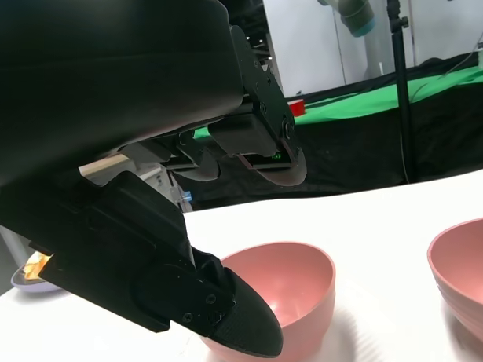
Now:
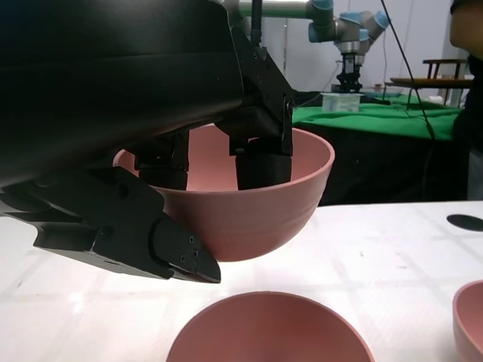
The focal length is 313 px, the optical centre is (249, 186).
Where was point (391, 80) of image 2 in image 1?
out of view
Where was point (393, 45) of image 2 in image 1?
out of view
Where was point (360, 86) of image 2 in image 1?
out of view
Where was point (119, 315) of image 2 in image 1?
[334, 263]
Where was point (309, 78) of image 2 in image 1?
[446, 45]
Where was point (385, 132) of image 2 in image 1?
out of view
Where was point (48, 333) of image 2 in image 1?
hidden
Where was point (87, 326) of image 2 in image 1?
hidden
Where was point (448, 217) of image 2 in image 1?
out of view
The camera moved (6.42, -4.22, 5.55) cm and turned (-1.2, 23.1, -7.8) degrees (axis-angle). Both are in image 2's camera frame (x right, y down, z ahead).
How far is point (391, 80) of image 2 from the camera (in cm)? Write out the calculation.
Same point in image 1: out of view, so can't triangulate
Depth: about 118.7 cm
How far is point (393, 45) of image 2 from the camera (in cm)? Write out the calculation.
Same point in image 1: out of view, so can't triangulate
Depth: about 172.2 cm
